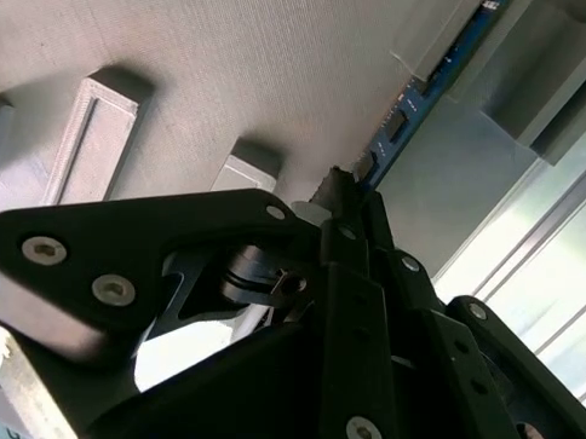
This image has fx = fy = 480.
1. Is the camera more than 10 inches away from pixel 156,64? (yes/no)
No
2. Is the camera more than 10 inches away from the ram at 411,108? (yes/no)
No
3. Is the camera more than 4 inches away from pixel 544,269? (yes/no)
Yes
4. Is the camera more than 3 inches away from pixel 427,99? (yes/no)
Yes
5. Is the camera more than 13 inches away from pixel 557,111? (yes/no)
No
